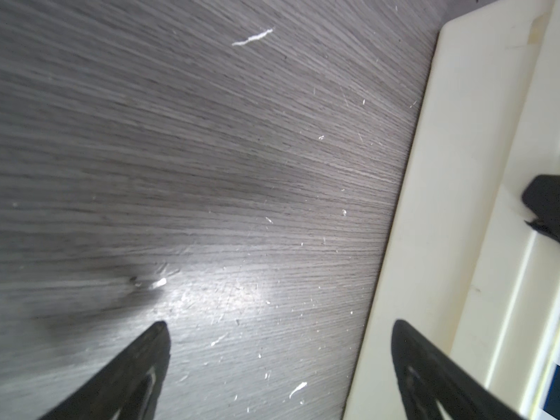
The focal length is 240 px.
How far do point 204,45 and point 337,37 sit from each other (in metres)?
0.08

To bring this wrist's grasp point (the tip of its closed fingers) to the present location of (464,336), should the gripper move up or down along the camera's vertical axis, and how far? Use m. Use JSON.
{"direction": "down", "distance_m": 0.026}

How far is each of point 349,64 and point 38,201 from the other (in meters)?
0.16

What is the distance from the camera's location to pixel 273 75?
0.12m

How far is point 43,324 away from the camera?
0.09 meters

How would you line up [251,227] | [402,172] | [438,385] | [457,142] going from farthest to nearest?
[402,172], [457,142], [251,227], [438,385]

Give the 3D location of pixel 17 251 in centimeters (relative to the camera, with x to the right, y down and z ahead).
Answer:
(-9.0, 1.3, 7.9)

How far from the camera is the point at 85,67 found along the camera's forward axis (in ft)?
0.26

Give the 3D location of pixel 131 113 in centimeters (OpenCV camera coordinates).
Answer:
(-5.7, -3.5, 8.8)

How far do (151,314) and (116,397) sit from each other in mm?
43

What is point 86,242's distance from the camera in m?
0.09

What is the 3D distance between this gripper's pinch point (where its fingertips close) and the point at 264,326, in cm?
5.4

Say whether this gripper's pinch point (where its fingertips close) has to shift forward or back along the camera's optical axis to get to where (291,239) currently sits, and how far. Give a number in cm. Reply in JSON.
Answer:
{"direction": "forward", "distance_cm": 4.8}

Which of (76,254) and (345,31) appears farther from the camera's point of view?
(345,31)

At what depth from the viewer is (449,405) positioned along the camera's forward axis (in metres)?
0.07

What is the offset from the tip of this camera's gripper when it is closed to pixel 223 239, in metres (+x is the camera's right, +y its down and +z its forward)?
(-0.027, -0.034, 0.023)

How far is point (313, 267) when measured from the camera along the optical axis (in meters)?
0.16

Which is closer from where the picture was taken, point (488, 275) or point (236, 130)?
point (236, 130)

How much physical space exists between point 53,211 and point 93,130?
0.100 feet

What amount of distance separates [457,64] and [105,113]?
0.22 m

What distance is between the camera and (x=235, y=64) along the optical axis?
106 millimetres

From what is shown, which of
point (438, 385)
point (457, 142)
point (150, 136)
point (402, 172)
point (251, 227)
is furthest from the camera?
point (402, 172)

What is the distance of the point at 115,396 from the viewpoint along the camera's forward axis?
0.07 metres

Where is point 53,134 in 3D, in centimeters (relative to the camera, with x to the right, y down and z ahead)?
(-7.8, -2.4, 7.8)

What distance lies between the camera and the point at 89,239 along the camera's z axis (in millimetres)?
89

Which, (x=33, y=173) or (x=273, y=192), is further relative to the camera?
(x=273, y=192)

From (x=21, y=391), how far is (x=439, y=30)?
1.035 ft
